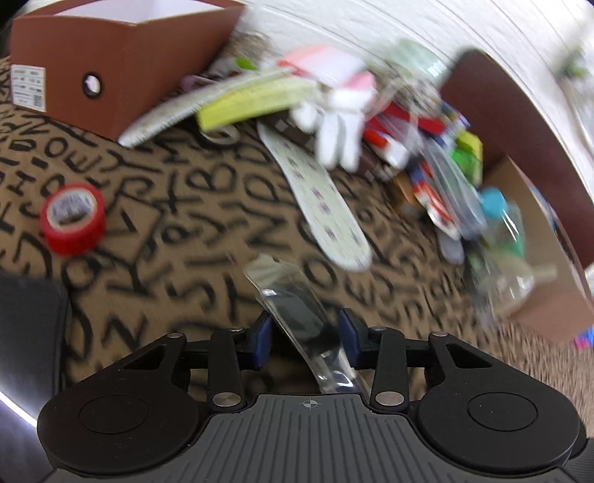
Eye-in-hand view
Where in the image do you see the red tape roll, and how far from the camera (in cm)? (x=72, y=219), 13.7cm
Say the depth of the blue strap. There isn't a blue strap in this view.
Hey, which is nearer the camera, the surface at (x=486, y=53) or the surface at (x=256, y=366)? The surface at (x=256, y=366)
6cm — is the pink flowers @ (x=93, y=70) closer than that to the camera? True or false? I can't spot any pink flowers.
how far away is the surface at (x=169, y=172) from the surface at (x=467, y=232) 30.7cm
